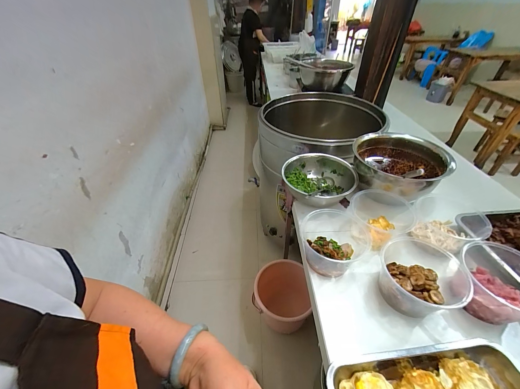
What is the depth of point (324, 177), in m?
0.774
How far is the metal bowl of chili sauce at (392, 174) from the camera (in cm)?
80.4
